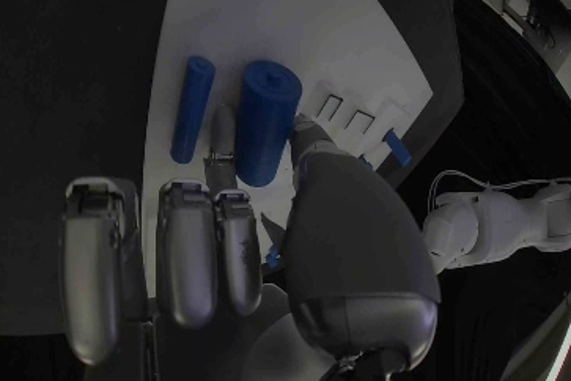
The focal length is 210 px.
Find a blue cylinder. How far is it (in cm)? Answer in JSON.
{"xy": [269, 98], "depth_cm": 10.1}
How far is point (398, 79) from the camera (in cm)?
19.5
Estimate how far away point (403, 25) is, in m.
0.150
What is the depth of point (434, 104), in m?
0.313
